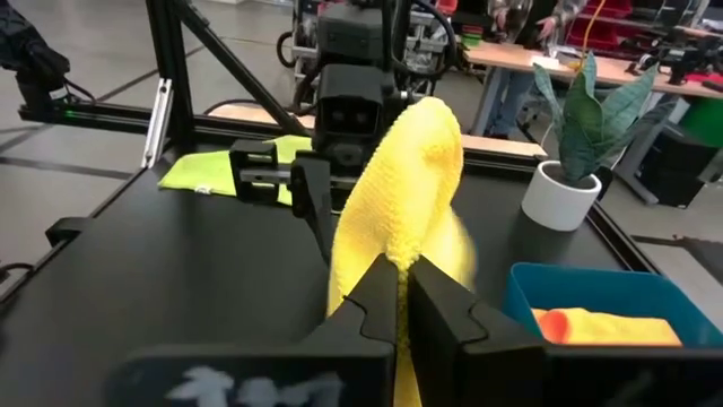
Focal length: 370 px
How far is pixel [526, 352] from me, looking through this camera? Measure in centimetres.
3.9 cm

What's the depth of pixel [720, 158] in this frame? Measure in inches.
107.6 in

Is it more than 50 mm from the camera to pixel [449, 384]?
Yes

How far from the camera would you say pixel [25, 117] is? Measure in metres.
0.638 m

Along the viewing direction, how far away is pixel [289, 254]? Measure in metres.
0.446 m

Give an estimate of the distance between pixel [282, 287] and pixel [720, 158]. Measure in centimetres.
366.8 cm

